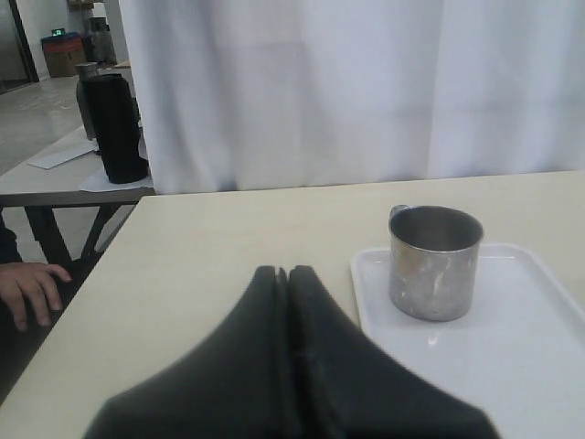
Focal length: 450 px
Depth estimate for the tray at (x=512, y=366), please.
[A] 26cm
[B] 38cm
B
Please compare the surface at (x=512, y=104) and the surface at (x=28, y=151) and say which is nearer to the camera.
[A] the surface at (x=28, y=151)
[B] the surface at (x=512, y=104)
B
For this image, is the surface at (x=265, y=164) less than 30cm away from the camera?
[A] Yes
[B] No
B
Tell me which of the surface at (x=49, y=379) and the surface at (x=569, y=185) is more distant from the lens.
[A] the surface at (x=49, y=379)
[B] the surface at (x=569, y=185)
B
What is the depth value of the surface at (x=138, y=86)?
[A] 67cm
[B] 26cm
[C] 106cm
[D] 42cm
A
What is the depth value of the surface at (x=333, y=187)?
[A] 155cm
[B] 35cm
[C] 324cm
[D] 74cm
D
